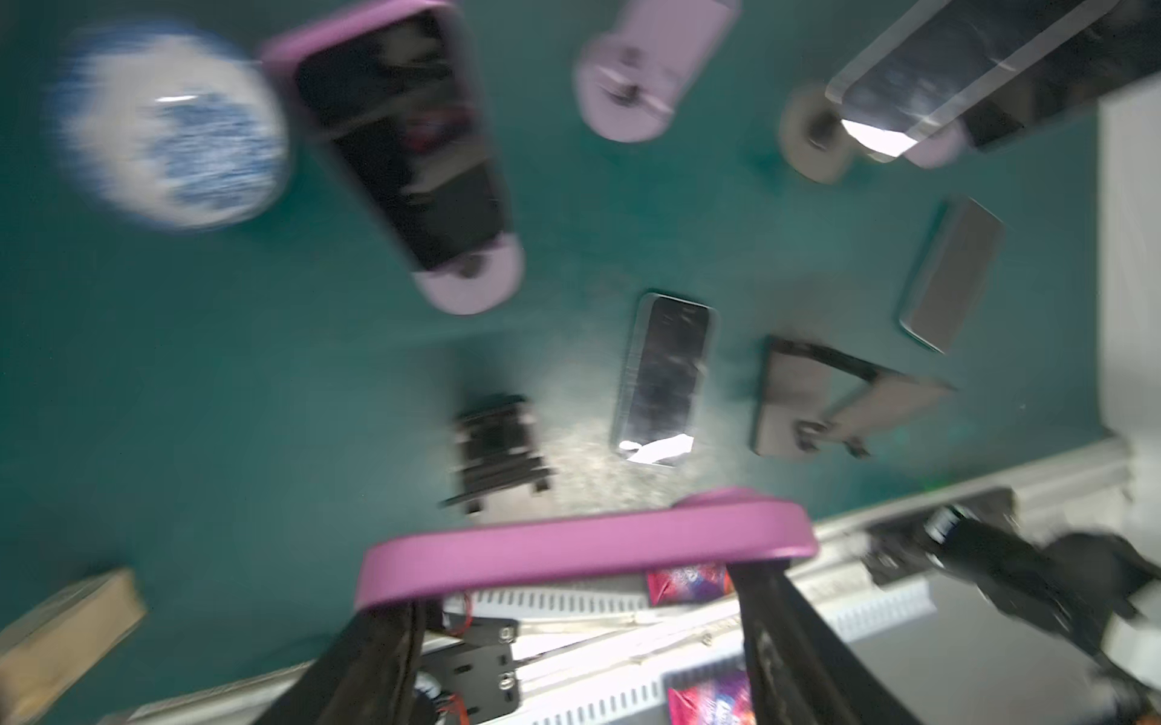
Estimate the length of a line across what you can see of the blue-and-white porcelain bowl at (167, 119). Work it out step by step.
Physical span ≈ 11.7 cm
Edge pixels: (130, 216), (213, 35)
Apparent span = √((213 − 130)² + (216 − 35)²) = 199 px
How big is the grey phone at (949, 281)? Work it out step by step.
Physical span ≈ 15.1 cm
Edge pixels: (921, 342), (984, 208)
Apparent span = √((984 − 921)² + (342 − 208)²) = 148 px
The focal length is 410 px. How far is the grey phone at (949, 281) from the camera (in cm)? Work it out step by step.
Distance from the camera = focal length × physical span / apparent span = 410 × 15.1 / 148 = 41.8 cm
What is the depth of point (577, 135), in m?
0.348
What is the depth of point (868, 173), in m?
0.409
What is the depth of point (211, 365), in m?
0.308
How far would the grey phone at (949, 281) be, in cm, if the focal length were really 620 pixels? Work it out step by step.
Distance from the camera = focal length × physical span / apparent span = 620 × 15.1 / 148 = 63.3 cm
